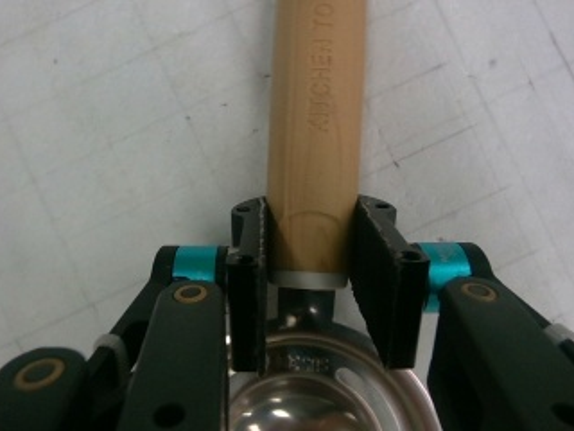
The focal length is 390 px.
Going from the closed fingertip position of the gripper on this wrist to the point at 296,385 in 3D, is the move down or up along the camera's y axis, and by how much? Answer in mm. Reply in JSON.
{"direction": "down", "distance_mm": 32}

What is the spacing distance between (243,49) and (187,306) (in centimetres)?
7.8

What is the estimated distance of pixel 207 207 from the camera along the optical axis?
10.8 centimetres

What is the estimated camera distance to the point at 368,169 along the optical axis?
0.359 feet

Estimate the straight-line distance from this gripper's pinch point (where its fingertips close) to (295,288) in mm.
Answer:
30

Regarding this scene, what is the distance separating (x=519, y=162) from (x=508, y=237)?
21 millimetres

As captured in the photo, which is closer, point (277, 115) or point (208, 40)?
point (277, 115)

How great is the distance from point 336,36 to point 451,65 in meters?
0.043

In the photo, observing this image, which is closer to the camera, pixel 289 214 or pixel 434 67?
pixel 289 214

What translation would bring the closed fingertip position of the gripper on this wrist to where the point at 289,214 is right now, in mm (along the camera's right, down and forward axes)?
(-3, -7, -27)

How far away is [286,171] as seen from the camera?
86 millimetres

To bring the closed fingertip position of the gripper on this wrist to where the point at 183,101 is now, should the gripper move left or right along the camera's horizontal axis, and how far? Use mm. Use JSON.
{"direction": "left", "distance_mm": 32}

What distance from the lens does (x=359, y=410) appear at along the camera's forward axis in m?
0.090

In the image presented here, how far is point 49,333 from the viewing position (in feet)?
0.348

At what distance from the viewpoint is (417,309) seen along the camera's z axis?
0.231 ft

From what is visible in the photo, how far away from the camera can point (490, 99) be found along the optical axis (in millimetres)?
111

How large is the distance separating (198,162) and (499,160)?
3.29 inches

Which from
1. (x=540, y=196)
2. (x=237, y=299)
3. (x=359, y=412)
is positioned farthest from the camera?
(x=540, y=196)

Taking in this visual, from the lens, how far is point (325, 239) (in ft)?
0.277

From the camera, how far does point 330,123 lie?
85mm

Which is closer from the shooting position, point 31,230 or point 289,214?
point 289,214

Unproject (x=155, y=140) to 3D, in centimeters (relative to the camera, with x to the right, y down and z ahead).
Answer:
(-3.7, -2.1, 10.8)

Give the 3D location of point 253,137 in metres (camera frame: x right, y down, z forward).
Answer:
(-0.009, -0.022, 0.109)

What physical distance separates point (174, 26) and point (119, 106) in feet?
0.091

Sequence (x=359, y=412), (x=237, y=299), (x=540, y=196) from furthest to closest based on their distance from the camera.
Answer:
(x=540, y=196), (x=359, y=412), (x=237, y=299)

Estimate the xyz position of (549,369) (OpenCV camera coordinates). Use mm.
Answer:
(34, 20, 51)

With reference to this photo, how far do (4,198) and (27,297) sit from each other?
0.029 meters
